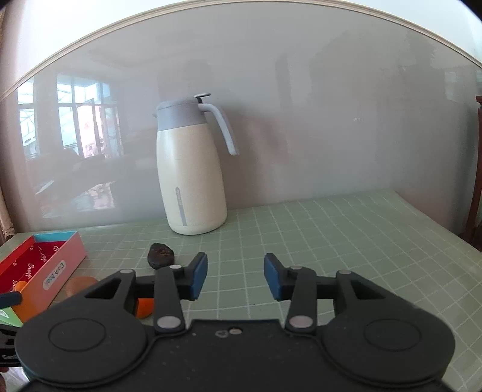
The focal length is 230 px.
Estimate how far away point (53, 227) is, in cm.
58.3
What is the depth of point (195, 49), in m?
0.435
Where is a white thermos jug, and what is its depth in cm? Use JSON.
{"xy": [188, 159], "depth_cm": 39.9}
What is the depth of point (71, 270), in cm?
33.2
